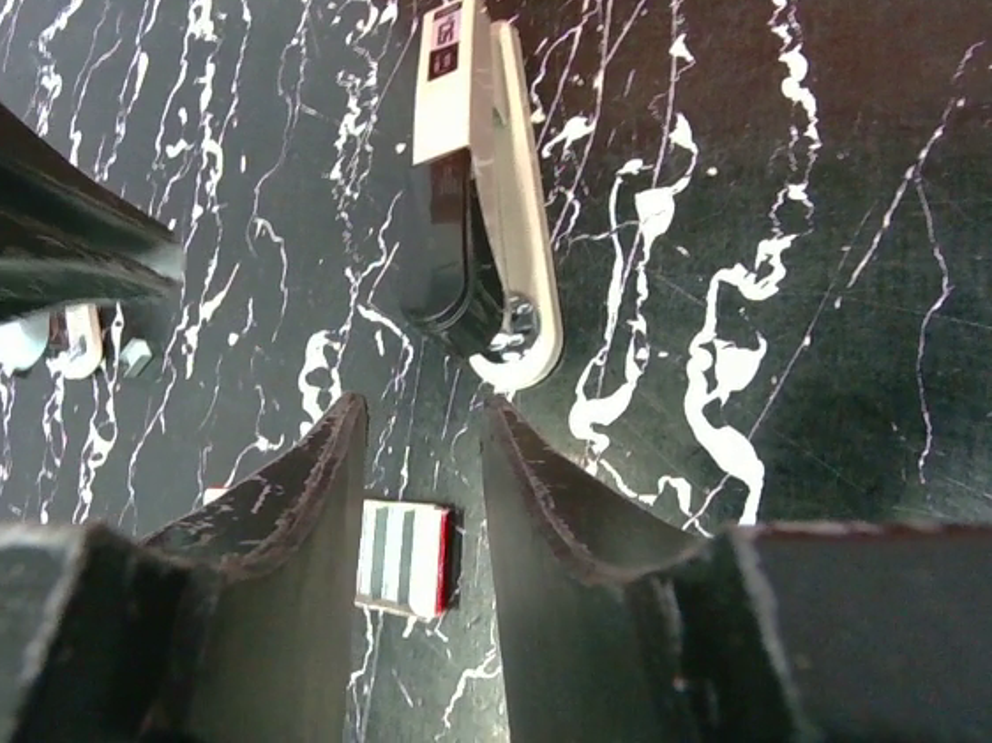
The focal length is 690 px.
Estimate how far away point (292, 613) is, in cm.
6.9
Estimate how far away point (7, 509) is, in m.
0.42
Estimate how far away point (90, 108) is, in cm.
46.1
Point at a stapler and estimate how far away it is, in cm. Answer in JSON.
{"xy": [475, 265], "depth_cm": 21.2}
